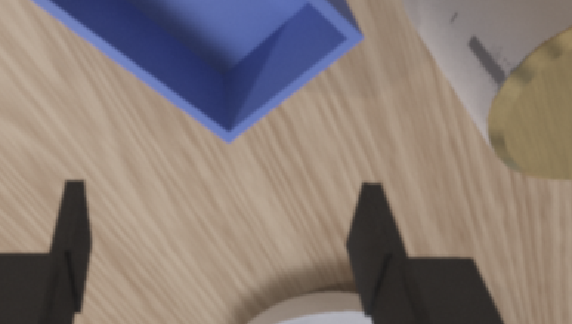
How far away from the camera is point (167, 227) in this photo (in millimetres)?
399

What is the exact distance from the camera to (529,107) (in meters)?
0.217

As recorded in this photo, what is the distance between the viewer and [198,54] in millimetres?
305

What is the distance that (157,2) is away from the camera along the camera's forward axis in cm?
28.1

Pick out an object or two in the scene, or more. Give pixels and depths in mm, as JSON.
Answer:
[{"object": "can", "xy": [556, 42], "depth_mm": 203}]
